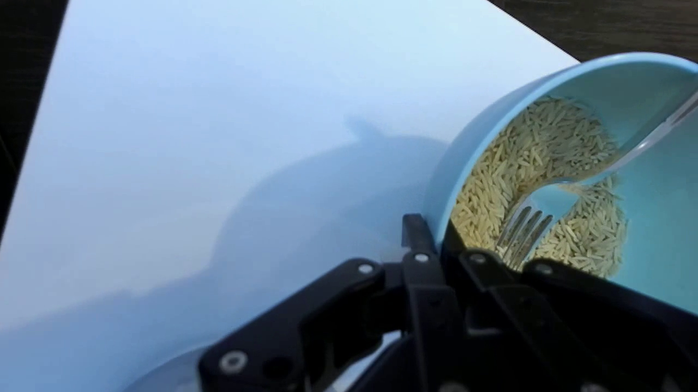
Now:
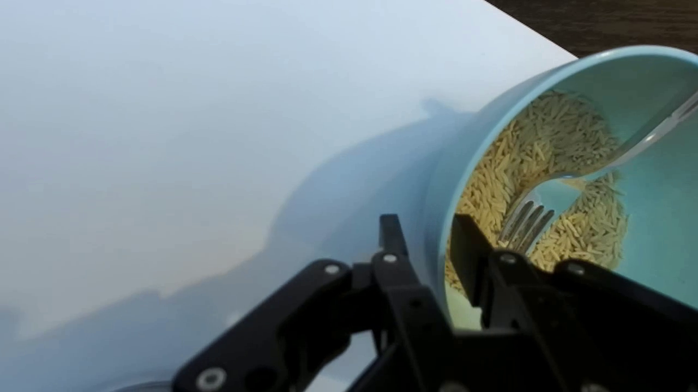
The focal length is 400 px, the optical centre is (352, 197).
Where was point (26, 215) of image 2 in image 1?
[137, 195]
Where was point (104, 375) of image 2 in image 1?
[189, 334]
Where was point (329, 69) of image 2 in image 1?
[391, 79]
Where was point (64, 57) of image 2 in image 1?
[178, 64]
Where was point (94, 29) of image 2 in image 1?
[204, 41]
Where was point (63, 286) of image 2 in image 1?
[161, 256]
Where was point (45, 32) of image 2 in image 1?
[165, 44]
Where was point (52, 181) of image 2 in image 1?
[160, 167]
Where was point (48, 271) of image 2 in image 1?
[150, 243]
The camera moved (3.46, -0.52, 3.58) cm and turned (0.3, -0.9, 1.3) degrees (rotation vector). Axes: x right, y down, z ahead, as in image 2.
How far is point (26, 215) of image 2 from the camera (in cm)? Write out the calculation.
In image 1: (137, 195)
Lens distortion: small
With the camera's turn undone = (137, 195) rotated by (-0.3, 0.9, -1.3) degrees = (145, 202)
Shift in x = 145 - 26 = 119 px
Pixels from centre = 145 - 352 = -207 px
Depth = (focal length × move right - pixels from centre × move ahead) / shift = (400 × 3.46 - (-207) × 3.58) / 119 = (1384 - (-741.06)) / 119 = 2125.06 / 119 = 17.9 cm
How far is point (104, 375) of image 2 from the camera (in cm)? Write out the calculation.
In image 1: (189, 334)
Lens distortion: small
With the camera's turn undone = (189, 334) rotated by (-0.3, 0.9, -1.3) degrees = (199, 339)
Shift in x = 199 - 104 = 95 px
Pixels from centre = 199 - 352 = -153 px
Depth = (focal length × move right - pixels from centre × move ahead) / shift = (400 × 3.46 - (-153) × 3.58) / 95 = (1384 - (-547.74)) / 95 = 1931.74 / 95 = 20.3 cm
